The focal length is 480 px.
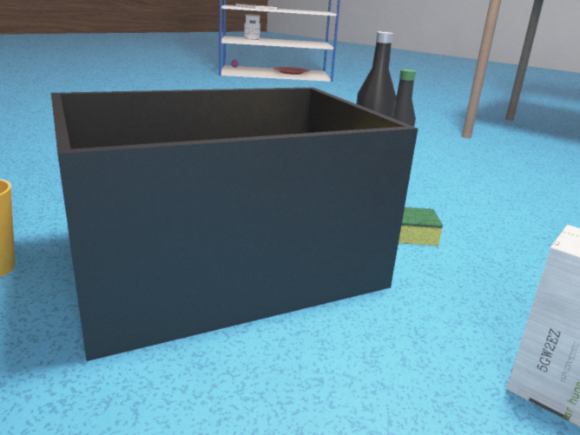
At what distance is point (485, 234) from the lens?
0.812 m

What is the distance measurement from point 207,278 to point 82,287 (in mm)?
122

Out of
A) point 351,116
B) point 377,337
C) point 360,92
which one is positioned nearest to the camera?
point 377,337

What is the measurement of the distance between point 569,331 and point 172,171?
38.8 cm

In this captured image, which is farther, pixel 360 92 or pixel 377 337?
pixel 360 92

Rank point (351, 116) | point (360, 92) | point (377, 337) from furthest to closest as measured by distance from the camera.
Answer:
1. point (360, 92)
2. point (351, 116)
3. point (377, 337)

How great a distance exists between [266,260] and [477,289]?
1.025 ft

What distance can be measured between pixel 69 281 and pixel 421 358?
0.441m

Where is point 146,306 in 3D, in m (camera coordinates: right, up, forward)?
(-0.147, -0.091, 0.492)

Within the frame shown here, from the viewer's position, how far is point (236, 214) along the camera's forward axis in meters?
0.493

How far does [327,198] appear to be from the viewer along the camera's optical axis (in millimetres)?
537

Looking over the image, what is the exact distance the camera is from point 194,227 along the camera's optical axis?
1.571 feet

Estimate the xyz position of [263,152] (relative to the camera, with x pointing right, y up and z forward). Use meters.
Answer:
(-0.027, 0.065, 0.477)

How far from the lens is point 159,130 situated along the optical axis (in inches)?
26.51

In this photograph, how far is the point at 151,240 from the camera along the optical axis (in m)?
0.464

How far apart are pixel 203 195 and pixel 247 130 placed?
0.286 metres

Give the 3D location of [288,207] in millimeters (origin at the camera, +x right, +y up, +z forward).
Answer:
(-1, 11, 518)

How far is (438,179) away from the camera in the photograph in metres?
1.055

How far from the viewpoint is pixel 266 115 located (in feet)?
2.411

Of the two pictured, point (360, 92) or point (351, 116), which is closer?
point (351, 116)

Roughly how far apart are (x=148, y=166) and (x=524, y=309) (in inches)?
19.61

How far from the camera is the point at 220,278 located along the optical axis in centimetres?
51.8
